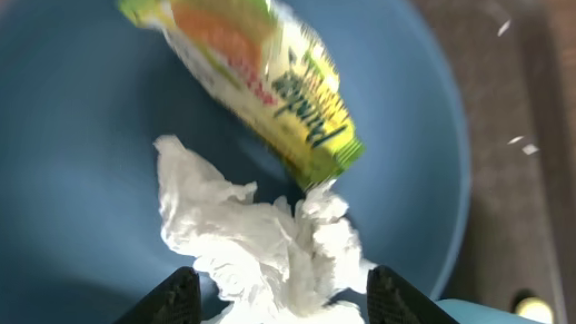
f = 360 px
### What distance is the surface at (121, 16) from the camera at (mm)? Roughly is fine. Answer in a sentence.
The distance from the camera to the surface at (121, 16) is 162 mm.

### What depth would a depth sensor at the camera report for the surface at (497, 133) (mm)? Roughly is fine. Answer in a sentence.
The surface at (497, 133) appears at a camera distance of 223 mm.

### Which is farther from the spot the photo was taken from, the surface at (298, 286) or the surface at (454, 23)? Answer in a sentence.
Of the surface at (298, 286) and the surface at (454, 23), the more distant from the viewpoint is the surface at (454, 23).

### Please report the distance between the lens and the surface at (496, 54). (Unit: mm) Roughly is fine. Answer in a sentence.
Judging by eye, the surface at (496, 54) is 226 mm from the camera.

### Farther one, the surface at (28, 297) or the surface at (164, 0)? Answer in a sentence.
Given the surface at (28, 297) and the surface at (164, 0), the farther one from the lens is the surface at (164, 0).

### Estimate the true distance between the surface at (28, 297) and the surface at (121, 16). (Unit: mm) Roughly is fine. Answer in a sentence.
The segment joining the surface at (28, 297) and the surface at (121, 16) has a length of 123 mm.

### Could you tell me how far apart the surface at (497, 133) and the surface at (496, 54) really are (mm)? Roughly is fine. Answer in a sentence.
Measured in 3D, the distance from the surface at (497, 133) to the surface at (496, 54) is 50 mm.

